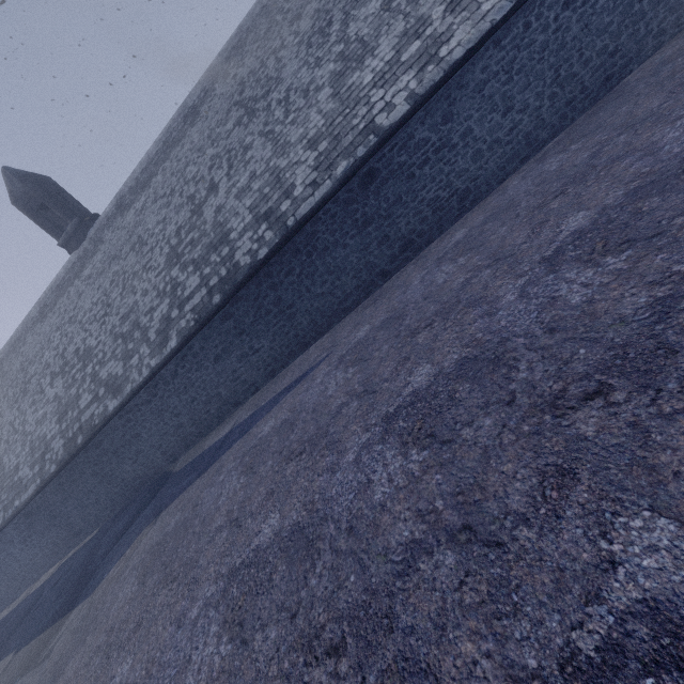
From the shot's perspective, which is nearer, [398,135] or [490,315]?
[490,315]

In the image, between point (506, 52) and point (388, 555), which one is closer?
point (388, 555)

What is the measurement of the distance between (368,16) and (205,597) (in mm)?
13532

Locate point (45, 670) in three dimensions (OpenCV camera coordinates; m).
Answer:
(-6.69, 7.41, 7.71)

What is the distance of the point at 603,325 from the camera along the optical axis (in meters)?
3.54

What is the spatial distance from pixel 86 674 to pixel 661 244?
36.4ft

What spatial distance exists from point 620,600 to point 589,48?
10.5 metres

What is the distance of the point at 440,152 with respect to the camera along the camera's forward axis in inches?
334

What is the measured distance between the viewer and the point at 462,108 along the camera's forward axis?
8.09 meters

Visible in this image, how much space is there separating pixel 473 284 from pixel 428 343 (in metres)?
1.41

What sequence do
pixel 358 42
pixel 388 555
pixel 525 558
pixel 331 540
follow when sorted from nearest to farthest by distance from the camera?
pixel 525 558, pixel 388 555, pixel 331 540, pixel 358 42

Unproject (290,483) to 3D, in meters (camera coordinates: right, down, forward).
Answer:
(-0.88, 2.40, 5.80)

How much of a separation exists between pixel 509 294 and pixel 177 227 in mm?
11327

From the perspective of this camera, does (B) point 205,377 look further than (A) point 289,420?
Yes

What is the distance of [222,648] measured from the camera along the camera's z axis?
165 inches

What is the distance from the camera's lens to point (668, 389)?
2.68 meters

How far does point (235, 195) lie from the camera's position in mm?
10594

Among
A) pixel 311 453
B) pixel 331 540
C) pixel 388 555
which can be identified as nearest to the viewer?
pixel 388 555

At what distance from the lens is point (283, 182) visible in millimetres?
9625

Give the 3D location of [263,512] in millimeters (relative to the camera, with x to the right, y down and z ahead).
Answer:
(-1324, 2874, 5766)

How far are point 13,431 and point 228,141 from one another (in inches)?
626

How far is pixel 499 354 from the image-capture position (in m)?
4.35

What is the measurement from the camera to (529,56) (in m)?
7.66
